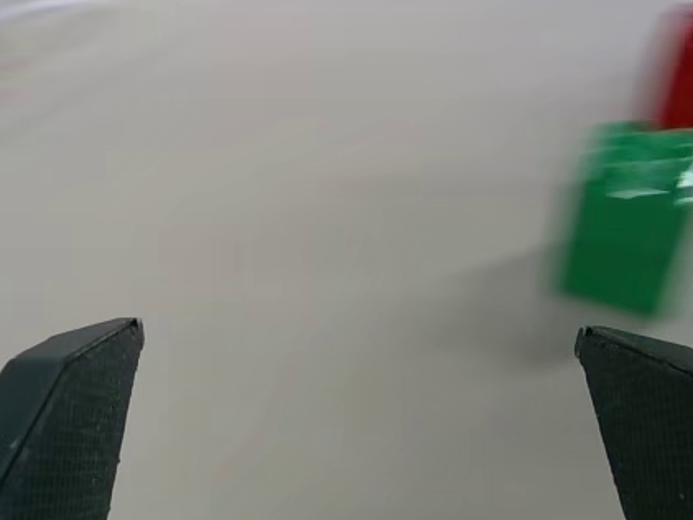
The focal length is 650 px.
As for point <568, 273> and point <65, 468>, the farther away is point <568, 273>.
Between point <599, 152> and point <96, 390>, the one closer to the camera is point <96, 390>.
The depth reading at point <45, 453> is 6.4 centimetres.
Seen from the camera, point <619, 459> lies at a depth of 8.9 centimetres.
